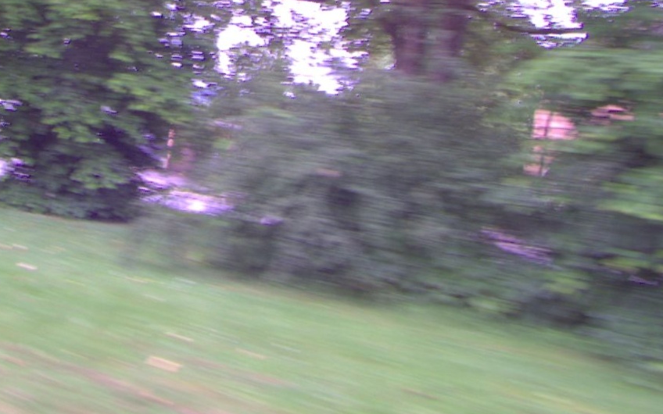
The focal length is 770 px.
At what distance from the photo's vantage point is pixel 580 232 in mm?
7020

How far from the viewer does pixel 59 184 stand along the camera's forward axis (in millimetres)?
12544

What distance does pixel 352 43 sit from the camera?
19.2 metres

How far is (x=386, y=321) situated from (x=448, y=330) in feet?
1.72

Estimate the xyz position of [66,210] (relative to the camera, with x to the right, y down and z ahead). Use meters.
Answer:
(-4.37, 0.08, 12.26)

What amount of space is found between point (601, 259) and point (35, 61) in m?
8.84

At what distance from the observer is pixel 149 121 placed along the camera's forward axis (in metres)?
13.1

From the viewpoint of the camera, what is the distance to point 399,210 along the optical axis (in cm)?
788

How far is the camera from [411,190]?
8628 mm

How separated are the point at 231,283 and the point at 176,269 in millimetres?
743

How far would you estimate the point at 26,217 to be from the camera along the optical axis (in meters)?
11.1

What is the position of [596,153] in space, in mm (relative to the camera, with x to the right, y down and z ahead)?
(2082, -429, 6756)

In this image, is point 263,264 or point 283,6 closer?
point 263,264

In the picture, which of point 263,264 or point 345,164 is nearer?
point 345,164

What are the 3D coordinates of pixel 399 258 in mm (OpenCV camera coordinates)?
(617, 470, 7842)

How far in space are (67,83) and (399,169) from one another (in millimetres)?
5706

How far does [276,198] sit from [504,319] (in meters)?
2.41

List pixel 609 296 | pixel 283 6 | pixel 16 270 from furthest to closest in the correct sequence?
pixel 283 6, pixel 609 296, pixel 16 270

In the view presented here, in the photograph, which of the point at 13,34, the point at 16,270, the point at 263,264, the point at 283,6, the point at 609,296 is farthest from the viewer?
the point at 283,6

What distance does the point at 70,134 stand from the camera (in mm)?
11530

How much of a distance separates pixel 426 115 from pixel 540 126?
1198mm

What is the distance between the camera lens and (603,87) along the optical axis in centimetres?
758
